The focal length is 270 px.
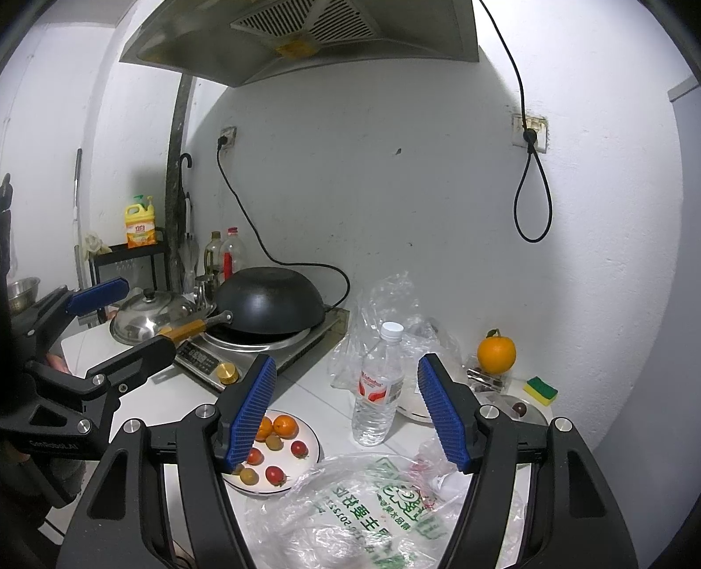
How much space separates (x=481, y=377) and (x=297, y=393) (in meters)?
0.417

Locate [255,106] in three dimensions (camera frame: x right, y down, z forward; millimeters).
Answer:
(-336, -641, 779)

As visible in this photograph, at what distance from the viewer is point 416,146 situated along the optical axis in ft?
1.991

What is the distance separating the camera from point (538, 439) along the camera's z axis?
0.065 meters

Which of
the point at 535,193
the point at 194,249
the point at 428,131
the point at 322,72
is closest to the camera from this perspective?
the point at 535,193

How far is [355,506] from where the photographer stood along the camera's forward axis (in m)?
0.294

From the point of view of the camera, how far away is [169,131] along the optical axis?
0.938 metres

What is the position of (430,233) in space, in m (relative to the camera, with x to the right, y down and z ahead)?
(0.199, -0.126, 0.647)

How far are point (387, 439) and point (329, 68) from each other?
0.978m

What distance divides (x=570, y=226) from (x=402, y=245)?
44.5 centimetres

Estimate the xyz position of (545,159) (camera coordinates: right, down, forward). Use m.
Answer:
(0.465, -0.298, 0.472)

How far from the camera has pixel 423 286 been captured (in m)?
0.685

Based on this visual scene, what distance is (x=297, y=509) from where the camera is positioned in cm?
26.9

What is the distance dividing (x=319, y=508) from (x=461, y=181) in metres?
0.710

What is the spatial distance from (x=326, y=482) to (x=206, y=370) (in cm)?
30.8

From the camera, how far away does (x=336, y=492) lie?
0.315m

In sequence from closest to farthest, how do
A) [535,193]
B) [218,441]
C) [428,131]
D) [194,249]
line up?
[218,441] < [535,193] < [428,131] < [194,249]

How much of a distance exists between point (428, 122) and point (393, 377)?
596 mm

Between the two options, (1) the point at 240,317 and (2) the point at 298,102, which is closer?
(1) the point at 240,317

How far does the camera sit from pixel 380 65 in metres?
0.577

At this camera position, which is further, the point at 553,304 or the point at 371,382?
the point at 553,304

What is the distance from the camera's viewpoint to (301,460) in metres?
0.362
